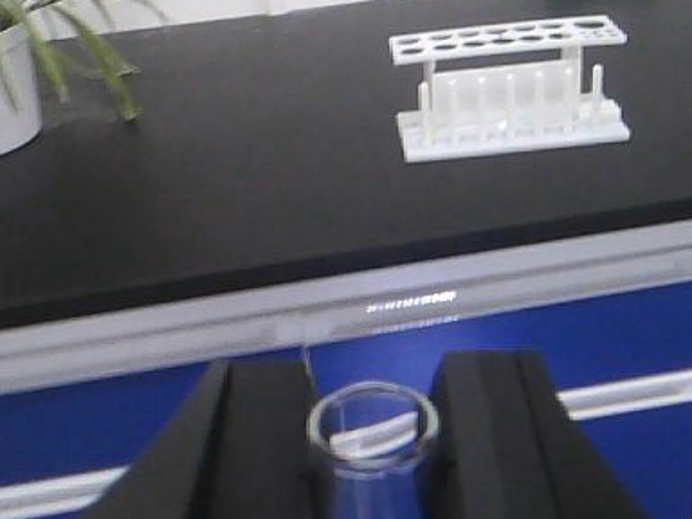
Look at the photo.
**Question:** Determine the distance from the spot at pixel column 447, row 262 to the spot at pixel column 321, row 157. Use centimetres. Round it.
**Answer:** approximately 20 cm

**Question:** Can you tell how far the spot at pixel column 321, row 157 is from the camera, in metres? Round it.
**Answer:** approximately 0.87 m

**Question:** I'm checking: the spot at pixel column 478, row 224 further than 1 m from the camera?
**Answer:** no

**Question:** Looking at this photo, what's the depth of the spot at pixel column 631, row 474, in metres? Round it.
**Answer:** approximately 0.94 m

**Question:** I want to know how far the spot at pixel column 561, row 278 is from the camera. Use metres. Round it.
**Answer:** approximately 0.79 m

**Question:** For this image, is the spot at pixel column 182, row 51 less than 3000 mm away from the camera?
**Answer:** yes

